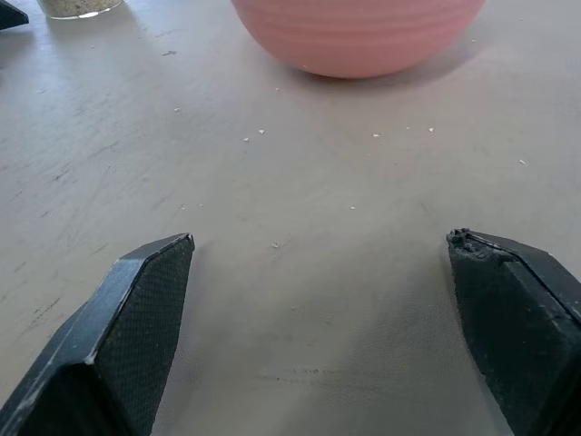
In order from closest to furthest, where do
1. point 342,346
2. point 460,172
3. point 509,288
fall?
point 509,288, point 342,346, point 460,172

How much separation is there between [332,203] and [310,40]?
0.075 m

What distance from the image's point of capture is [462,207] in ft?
0.379

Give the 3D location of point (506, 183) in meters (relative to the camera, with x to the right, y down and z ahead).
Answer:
(0.074, -0.012, 0.120)

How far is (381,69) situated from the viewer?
0.161 metres

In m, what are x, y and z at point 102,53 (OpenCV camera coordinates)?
(-0.120, -0.109, 0.235)

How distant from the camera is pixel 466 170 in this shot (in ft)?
0.414

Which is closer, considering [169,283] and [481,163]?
[169,283]

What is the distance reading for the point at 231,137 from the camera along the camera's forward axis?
0.508 feet

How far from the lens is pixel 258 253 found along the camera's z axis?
0.112m

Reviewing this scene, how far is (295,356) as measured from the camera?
3.56 inches

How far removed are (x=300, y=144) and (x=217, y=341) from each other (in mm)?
84

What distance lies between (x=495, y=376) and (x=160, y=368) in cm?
6.8

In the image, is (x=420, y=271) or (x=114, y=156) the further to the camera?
(x=114, y=156)

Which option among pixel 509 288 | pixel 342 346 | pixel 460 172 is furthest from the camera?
pixel 460 172

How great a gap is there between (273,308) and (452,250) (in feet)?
0.162

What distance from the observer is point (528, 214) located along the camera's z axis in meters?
0.111

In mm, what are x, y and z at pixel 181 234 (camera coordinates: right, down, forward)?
(-31, 5, 108)

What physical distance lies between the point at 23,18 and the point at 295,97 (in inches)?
9.98

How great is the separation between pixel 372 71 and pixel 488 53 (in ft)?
0.225

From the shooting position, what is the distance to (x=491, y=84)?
0.162m

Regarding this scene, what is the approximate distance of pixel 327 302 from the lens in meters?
0.099
